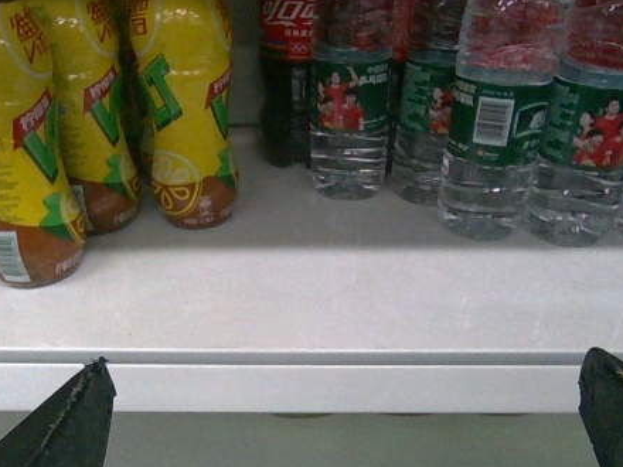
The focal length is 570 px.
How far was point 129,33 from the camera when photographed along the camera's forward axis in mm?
379

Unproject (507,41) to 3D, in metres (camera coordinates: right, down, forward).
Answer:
(0.122, -0.120, 0.364)

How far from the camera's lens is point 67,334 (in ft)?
1.05

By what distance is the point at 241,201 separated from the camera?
0.48 metres

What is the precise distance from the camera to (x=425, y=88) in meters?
0.43

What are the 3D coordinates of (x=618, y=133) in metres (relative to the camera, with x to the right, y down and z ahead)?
(0.196, -0.064, 0.374)

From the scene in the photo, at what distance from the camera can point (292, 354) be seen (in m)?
0.31

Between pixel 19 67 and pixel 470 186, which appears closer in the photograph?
pixel 19 67

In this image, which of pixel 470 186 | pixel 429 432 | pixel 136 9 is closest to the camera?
pixel 136 9

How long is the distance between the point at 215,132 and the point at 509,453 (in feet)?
1.37

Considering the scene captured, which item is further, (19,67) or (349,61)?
(349,61)

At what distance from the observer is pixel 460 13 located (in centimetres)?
40.5

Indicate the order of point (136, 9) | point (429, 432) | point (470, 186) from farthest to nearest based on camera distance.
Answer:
point (429, 432) > point (470, 186) > point (136, 9)

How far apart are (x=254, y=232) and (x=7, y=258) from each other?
17.0 cm

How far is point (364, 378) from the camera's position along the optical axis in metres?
0.31

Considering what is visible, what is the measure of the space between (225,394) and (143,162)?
0.21 meters

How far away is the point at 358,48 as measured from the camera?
0.43 meters

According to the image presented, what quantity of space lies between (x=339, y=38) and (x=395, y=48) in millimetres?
50

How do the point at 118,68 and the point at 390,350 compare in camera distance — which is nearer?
the point at 390,350

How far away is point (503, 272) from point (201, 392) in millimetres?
215

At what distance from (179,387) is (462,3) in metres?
0.32

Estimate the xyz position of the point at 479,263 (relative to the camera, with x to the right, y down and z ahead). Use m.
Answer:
(0.116, 0.021, 0.399)

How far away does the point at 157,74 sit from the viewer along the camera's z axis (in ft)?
1.22
